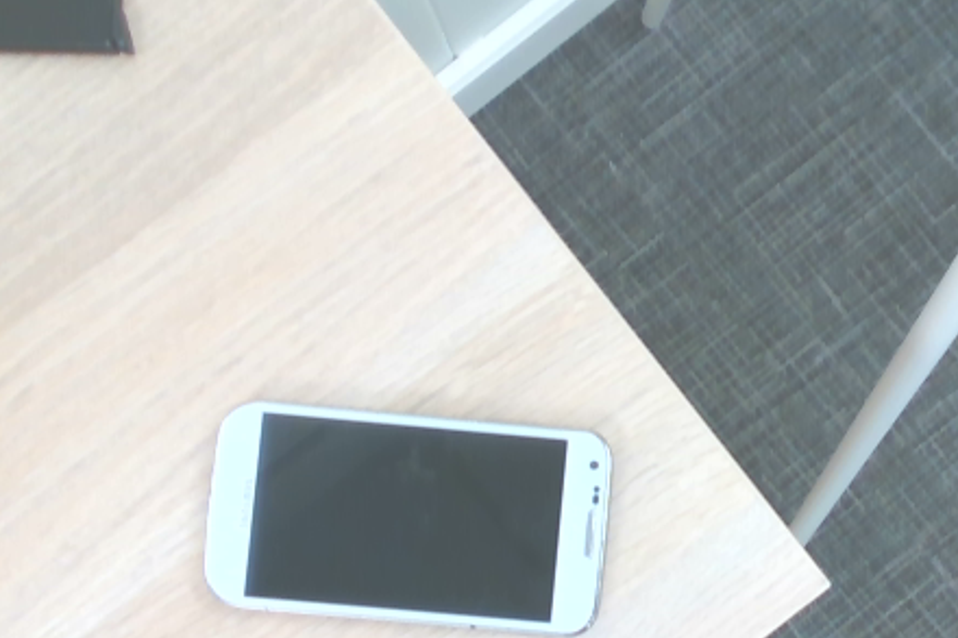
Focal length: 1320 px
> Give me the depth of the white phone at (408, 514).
approx. 0.44 m
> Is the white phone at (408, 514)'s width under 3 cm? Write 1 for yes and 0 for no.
0
